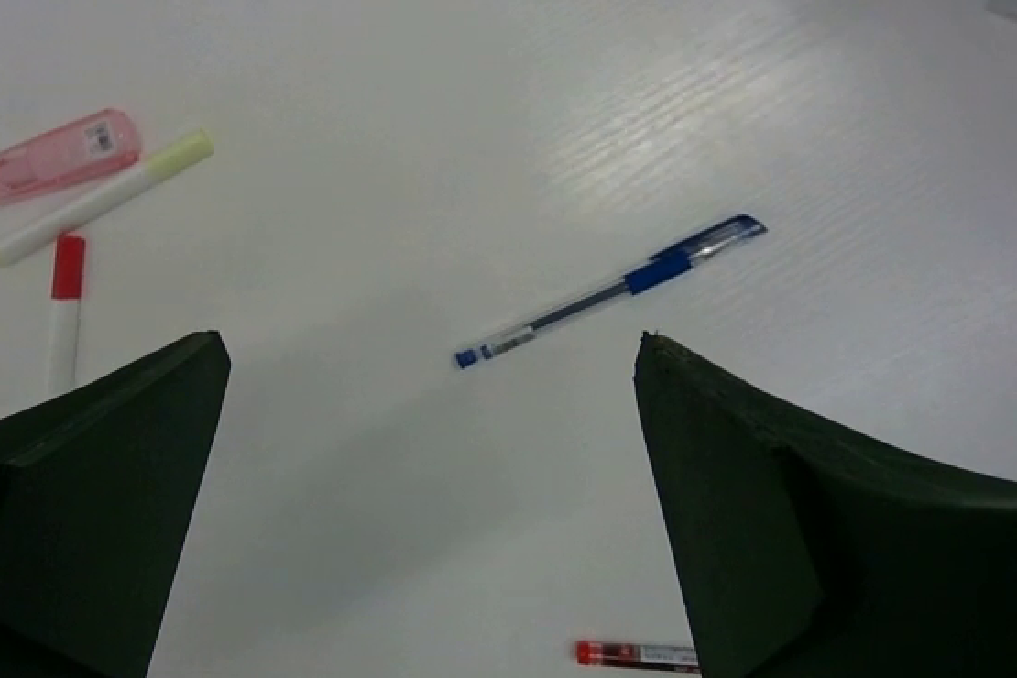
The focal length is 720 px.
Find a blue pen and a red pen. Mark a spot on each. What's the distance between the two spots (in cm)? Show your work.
Blue pen: at (691, 251), depth ~ 31.9 cm
Red pen: at (662, 658), depth ~ 32.7 cm
Difference across the image ~ 18.7 cm
Depth difference = 32.7 - 31.9 = 0.8 cm
Distance = sqrt(difference across the image**2 + depth difference**2) = sqrt(18.7**2 + 0.8**2) = 18.7 cm
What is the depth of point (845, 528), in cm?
7.0
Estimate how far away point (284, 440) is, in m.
0.341
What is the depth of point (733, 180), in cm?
32.2
